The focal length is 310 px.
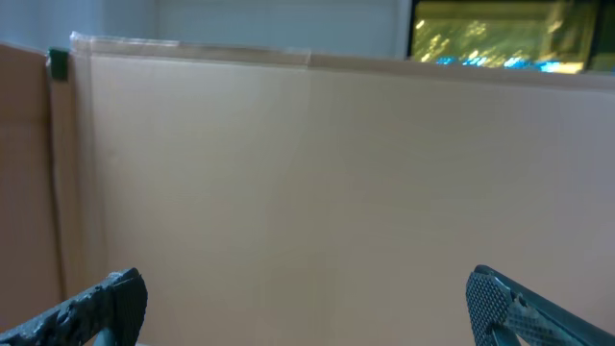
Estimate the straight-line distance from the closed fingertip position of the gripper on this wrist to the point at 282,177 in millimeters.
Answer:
577

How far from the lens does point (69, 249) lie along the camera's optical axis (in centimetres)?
66.8

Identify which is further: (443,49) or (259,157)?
(443,49)

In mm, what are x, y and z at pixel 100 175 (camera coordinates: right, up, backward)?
(-467, -4, -695)

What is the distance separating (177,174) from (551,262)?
2.741ft

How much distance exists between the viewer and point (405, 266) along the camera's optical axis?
0.69 m

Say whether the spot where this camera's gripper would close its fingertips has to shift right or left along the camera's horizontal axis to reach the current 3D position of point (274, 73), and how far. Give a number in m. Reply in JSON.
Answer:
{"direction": "left", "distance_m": 0.068}

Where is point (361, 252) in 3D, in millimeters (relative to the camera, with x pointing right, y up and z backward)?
(118, -173, -688)

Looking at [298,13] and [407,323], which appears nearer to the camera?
[407,323]

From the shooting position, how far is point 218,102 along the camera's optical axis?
650mm

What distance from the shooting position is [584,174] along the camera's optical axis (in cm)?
63.8

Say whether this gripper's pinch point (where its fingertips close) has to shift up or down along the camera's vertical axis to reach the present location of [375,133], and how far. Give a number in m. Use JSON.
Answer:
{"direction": "up", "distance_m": 0.117}

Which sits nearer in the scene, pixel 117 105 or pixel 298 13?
pixel 117 105

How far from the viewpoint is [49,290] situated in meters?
0.63

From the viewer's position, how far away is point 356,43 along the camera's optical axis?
2.17 m

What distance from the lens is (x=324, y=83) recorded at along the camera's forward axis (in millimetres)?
629

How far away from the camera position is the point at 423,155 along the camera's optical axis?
2.121ft

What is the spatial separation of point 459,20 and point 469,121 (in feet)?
6.17

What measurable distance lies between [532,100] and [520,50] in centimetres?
192.1

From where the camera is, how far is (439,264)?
683 millimetres

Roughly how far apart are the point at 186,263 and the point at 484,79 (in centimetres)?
75.3

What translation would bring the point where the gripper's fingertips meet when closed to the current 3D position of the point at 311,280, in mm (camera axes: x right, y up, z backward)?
(9, -208, -612)

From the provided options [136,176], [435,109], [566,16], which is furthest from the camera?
[566,16]

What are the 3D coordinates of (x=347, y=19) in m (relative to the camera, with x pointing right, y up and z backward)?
(0.270, 1.061, -2.139)

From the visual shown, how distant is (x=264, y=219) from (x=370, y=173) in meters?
0.25

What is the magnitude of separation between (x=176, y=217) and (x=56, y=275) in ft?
0.87

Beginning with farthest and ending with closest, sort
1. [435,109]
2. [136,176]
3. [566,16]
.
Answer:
1. [566,16]
2. [136,176]
3. [435,109]
